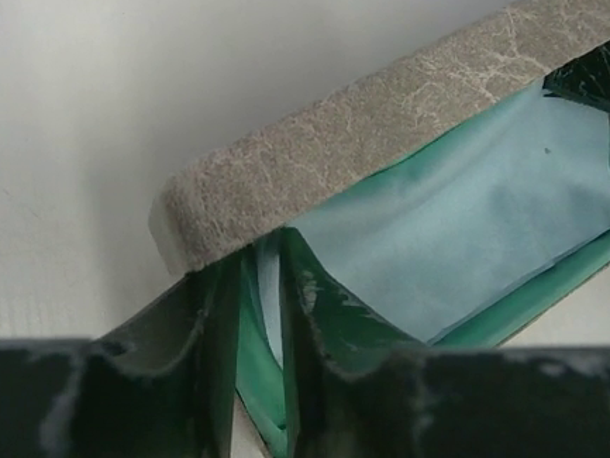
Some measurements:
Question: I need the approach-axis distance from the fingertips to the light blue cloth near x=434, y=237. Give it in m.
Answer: That'd be 0.016 m.

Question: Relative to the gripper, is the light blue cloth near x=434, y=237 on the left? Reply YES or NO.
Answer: NO

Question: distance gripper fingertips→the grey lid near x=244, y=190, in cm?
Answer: 5.8 cm, roughly.

